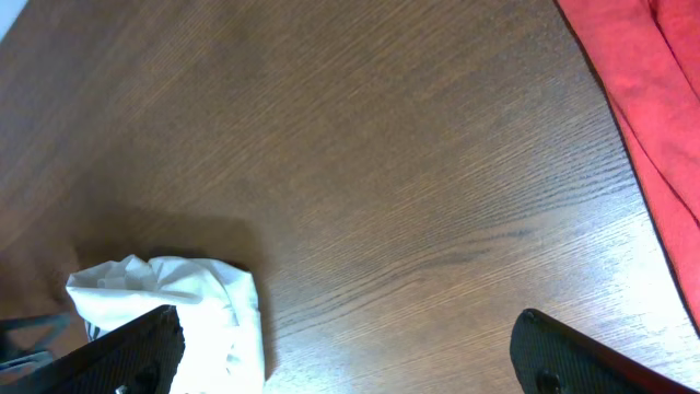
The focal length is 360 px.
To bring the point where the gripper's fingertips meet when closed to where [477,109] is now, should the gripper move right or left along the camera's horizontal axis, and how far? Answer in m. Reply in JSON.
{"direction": "right", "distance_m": 0.099}

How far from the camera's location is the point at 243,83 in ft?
1.02

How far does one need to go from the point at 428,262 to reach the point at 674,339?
0.20m

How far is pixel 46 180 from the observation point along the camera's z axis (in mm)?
408

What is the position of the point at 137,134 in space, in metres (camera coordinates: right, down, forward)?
(-0.212, -0.062, 0.356)

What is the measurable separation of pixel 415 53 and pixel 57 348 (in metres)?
0.60

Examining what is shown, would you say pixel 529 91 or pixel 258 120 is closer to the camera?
pixel 529 91

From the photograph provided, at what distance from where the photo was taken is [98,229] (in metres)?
0.41

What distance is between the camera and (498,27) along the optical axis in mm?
249

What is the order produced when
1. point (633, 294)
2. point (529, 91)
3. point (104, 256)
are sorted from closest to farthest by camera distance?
point (529, 91) → point (633, 294) → point (104, 256)

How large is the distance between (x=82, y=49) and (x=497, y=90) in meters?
0.39

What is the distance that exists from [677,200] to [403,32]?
230mm

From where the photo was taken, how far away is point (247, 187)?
339mm

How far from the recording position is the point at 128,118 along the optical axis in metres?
0.35

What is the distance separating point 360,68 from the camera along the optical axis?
282mm

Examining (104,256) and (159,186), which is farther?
(104,256)

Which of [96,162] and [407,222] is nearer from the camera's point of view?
[407,222]

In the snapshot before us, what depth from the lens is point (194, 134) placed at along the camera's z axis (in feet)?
1.11

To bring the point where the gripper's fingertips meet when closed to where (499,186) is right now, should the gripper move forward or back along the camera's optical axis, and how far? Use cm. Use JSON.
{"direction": "forward", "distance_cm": 18.5}

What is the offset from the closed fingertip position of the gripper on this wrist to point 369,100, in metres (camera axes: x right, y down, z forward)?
(0.018, -0.112, 0.192)

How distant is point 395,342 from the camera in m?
0.35

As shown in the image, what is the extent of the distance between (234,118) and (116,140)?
0.14 m

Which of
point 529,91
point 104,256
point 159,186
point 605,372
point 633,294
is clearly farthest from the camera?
point 104,256

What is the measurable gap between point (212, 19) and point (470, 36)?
0.698 ft

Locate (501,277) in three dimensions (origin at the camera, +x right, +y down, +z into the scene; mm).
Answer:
(131, 69, 300)

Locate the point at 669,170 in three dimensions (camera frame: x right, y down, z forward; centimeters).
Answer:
(22.3, -1.8, 24.3)

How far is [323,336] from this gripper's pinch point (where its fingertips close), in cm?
29.5
